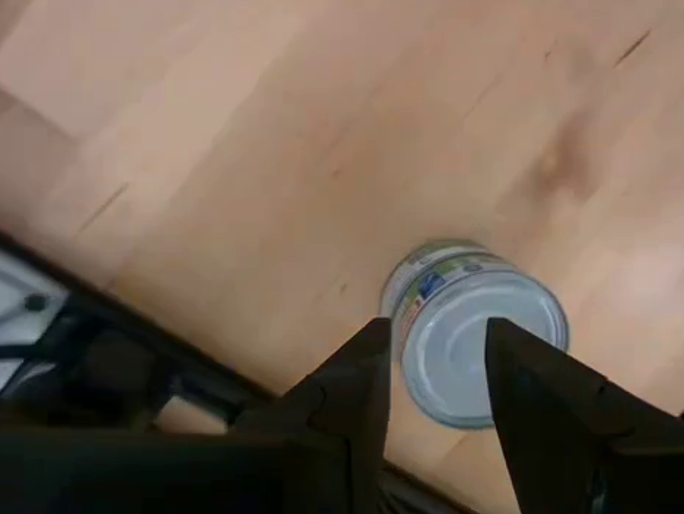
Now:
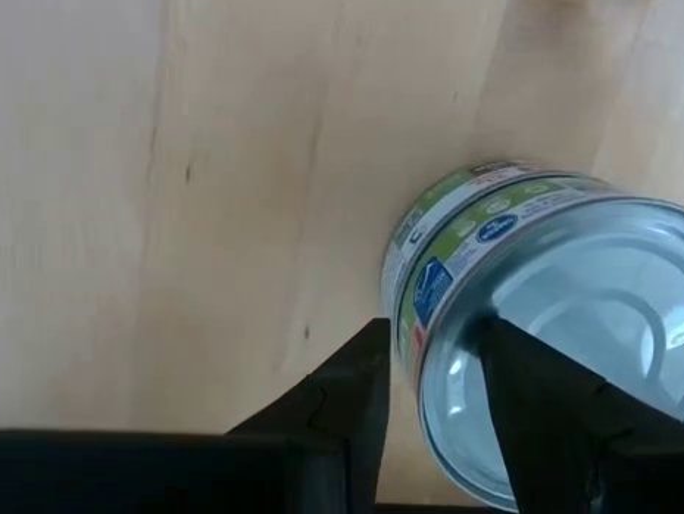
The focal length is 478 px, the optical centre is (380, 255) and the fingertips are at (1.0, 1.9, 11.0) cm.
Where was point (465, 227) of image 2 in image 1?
[456, 263]
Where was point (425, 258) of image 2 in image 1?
[429, 271]
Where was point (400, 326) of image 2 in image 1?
[403, 301]
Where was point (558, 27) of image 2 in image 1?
[540, 193]
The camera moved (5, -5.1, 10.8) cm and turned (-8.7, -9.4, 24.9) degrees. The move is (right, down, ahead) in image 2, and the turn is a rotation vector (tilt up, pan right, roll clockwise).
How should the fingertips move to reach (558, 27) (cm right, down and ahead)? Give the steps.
Match in image 1: (540, 193)
Lens distortion: small
Corrected for the turn = (540, 193) rotated by (8.7, 9.4, -24.9) degrees = (576, 25)
Parallax in x = 576 - 558 = 18 px
Pixels from centre = 576 - 380 = 196 px
Depth = (focal length * move right - pixels from centre * move ahead) / parallax = (478 * 5 - 196 * 10.8) / 18 = (2390 - 2116.8) / 18 = 273.2 / 18 = 15.2 cm
Right of the camera = (x - centre x) * depth / focal length = (558 - 380) * 15.2 / 478 = 5.7 cm
Down from the camera = (y - centre y) * depth / focal length = (27 - 255) * 15.2 / 478 = -7.3 cm
Offset = (right, down, depth) - fingertips = (5.7, -7.3, 15.2) - (1.0, 1.9, 11.0) = (4.7, -9.2, 4.2) cm
Would closing now pinch that exact spot? no
